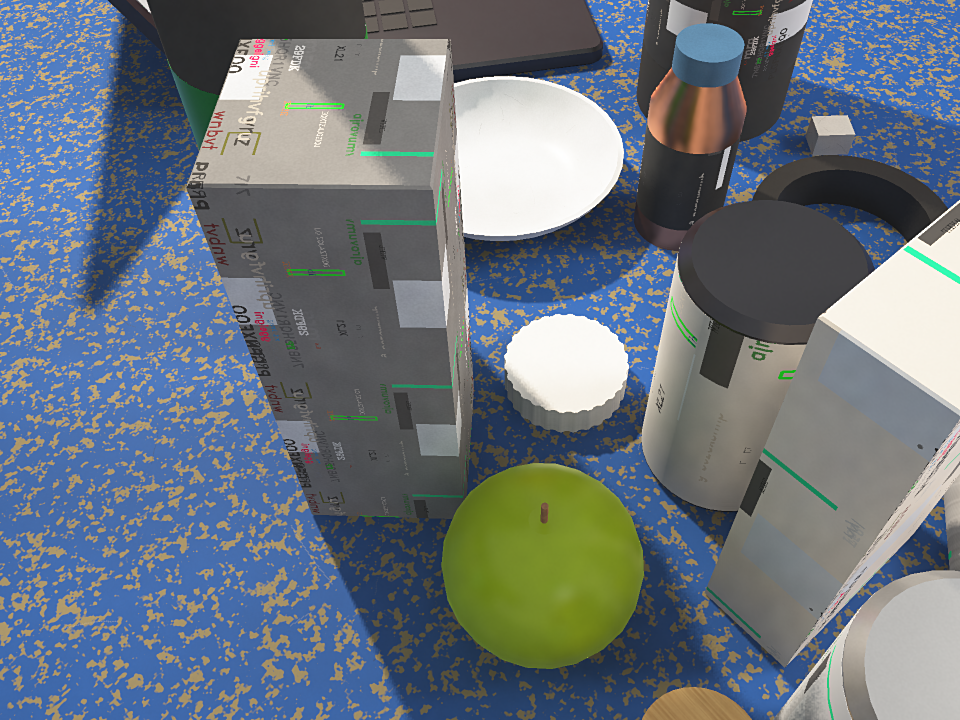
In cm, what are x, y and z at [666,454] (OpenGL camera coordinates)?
(7.6, -3.9, -36.9)

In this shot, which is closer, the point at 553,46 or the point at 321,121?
the point at 321,121

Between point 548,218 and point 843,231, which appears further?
point 548,218

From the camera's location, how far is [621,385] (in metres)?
0.404

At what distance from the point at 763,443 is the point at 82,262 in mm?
362

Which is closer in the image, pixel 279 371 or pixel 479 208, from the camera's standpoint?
pixel 279 371

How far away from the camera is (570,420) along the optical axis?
0.402 m

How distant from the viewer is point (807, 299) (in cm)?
29.3

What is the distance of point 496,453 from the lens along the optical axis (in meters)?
0.404

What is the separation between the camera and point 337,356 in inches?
11.65

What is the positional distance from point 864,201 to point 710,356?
0.768ft

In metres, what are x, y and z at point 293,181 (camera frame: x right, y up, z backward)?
(-0.049, 0.047, -0.239)

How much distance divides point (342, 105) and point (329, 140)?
0.61 inches

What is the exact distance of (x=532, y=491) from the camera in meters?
0.316

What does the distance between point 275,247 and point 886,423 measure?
6.68 inches

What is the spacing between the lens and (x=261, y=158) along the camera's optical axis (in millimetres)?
245

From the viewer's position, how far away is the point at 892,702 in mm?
216
